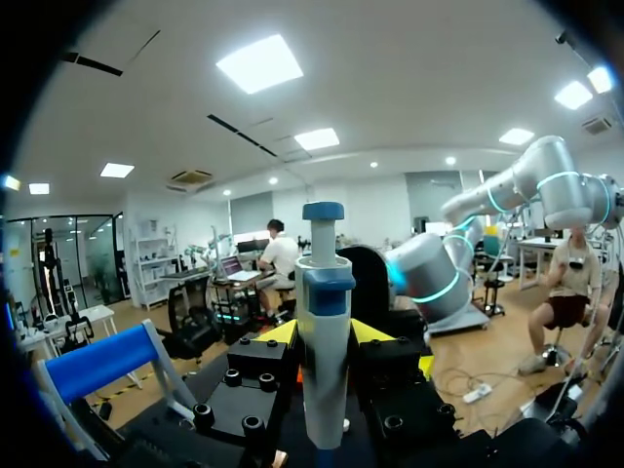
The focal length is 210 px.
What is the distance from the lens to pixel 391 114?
230.6cm

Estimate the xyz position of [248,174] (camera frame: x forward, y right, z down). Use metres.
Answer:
(4.029, -1.566, -1.478)

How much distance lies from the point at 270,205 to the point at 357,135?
3540 mm

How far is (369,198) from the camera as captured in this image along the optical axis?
5157 millimetres

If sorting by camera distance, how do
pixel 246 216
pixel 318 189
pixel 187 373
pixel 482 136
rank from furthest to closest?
pixel 246 216
pixel 318 189
pixel 482 136
pixel 187 373

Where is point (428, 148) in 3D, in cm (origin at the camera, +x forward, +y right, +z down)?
(327.7, 203.1, -181.2)

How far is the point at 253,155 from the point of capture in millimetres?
3263

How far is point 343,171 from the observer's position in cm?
458.7

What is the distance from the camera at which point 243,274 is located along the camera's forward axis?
7.459ft

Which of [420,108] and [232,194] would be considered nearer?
[420,108]

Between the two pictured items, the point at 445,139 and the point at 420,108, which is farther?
the point at 445,139

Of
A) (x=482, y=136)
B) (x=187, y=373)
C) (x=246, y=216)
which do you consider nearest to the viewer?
(x=187, y=373)

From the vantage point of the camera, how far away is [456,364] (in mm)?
1244

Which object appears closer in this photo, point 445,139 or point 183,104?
point 183,104

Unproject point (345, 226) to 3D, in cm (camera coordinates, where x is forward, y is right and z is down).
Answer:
(529.3, 60.9, -43.4)

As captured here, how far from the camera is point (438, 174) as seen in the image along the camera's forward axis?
4749 mm

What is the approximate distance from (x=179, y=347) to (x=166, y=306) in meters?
3.230

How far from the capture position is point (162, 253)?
3798 mm

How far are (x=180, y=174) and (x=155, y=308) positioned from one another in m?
2.760

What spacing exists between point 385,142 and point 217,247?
3337 millimetres

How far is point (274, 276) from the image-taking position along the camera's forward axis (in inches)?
102.69

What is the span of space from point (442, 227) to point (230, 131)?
4962 millimetres

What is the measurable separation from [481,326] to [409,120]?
286.2 centimetres
